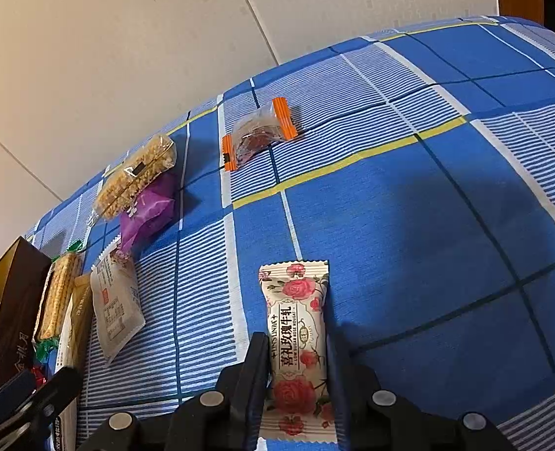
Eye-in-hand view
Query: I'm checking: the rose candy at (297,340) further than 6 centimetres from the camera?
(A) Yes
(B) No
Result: (A) Yes
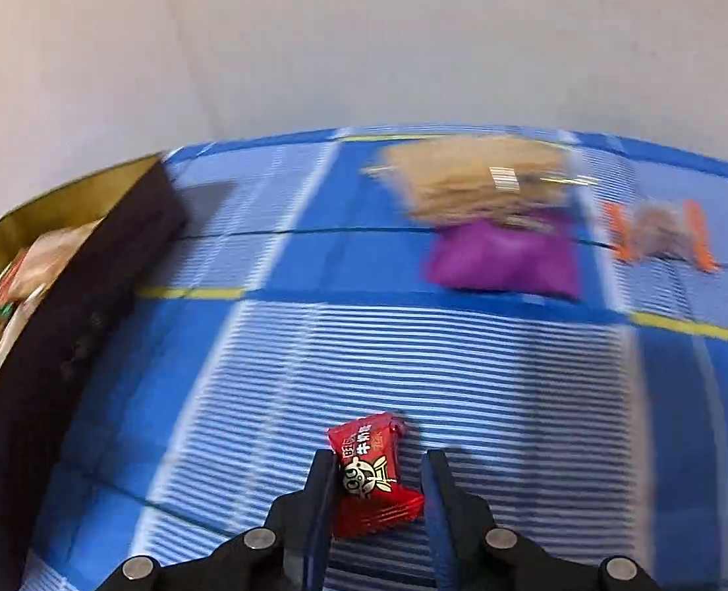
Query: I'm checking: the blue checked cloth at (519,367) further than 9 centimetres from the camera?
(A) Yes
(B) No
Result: (A) Yes
